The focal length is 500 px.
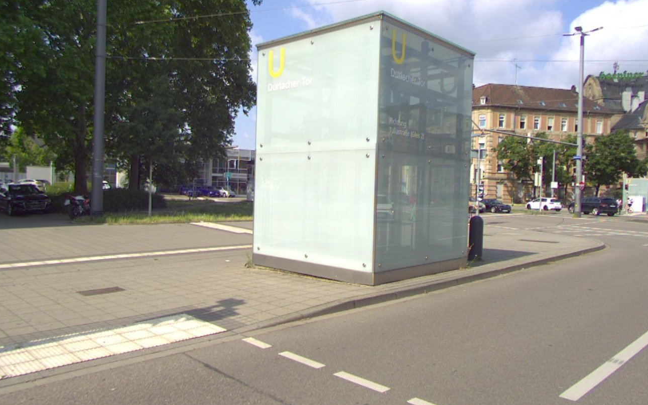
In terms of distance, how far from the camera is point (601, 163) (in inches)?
3103

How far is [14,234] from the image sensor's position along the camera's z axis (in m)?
12.7

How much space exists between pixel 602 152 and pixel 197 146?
64.7 m

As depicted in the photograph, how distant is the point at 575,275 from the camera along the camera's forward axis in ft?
34.8

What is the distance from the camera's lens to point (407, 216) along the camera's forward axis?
8.61 meters

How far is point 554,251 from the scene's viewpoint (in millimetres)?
14217

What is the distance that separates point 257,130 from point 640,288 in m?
7.15

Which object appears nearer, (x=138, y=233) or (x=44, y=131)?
(x=138, y=233)

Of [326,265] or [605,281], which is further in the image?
[605,281]

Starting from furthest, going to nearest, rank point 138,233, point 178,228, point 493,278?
1. point 178,228
2. point 138,233
3. point 493,278

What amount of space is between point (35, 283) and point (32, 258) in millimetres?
2510

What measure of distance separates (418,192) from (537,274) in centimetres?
349

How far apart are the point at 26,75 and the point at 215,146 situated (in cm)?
2298

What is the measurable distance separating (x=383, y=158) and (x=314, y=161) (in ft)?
3.81

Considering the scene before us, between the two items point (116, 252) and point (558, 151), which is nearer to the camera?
point (116, 252)

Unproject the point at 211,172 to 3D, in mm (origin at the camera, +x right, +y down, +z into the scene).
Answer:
(-17222, -4394, 74689)

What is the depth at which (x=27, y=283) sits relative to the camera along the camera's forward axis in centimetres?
733

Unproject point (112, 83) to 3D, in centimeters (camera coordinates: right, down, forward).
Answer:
(-1105, -600, 2485)

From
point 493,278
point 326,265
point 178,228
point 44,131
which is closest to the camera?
point 326,265

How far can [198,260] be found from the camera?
10.5 m

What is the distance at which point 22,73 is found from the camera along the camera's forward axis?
18380 millimetres

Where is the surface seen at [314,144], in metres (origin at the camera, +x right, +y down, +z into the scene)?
(-0.17, -0.93, 8.38)

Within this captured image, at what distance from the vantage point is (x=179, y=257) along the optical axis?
10.6 metres
